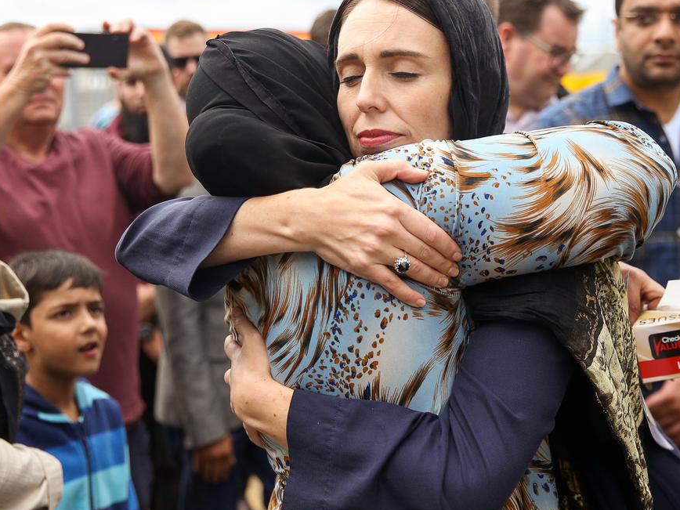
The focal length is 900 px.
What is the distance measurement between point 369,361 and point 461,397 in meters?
0.15

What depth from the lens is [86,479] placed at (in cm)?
276

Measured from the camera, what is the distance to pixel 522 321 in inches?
53.8

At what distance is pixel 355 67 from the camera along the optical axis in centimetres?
155

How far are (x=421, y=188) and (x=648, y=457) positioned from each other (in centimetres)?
71

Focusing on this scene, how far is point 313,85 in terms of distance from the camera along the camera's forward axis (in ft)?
5.21

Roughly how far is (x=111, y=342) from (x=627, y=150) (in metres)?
2.58

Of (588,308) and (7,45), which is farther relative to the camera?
(7,45)

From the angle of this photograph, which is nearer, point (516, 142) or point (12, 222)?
point (516, 142)

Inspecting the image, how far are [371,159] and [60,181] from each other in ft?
7.79

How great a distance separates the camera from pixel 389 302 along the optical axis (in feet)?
4.46

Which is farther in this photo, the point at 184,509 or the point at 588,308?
the point at 184,509

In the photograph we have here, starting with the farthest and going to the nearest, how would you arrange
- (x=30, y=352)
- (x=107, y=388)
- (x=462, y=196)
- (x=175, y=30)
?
(x=175, y=30) > (x=107, y=388) > (x=30, y=352) > (x=462, y=196)

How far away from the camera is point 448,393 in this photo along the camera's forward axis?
141 cm

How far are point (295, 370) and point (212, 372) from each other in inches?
99.7

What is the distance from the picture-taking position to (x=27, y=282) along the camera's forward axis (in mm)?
2962

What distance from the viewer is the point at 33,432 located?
275 centimetres

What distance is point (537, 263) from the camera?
1.33 m

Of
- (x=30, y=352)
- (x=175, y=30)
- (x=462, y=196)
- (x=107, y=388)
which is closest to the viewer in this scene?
(x=462, y=196)

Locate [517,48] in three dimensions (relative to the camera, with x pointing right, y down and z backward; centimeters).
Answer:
(81, -94, -406)

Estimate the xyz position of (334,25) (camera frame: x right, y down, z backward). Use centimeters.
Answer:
(-1, -43, -165)

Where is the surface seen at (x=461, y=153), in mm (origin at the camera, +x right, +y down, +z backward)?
(181, -153, -1336)

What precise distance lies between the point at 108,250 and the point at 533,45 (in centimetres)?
207
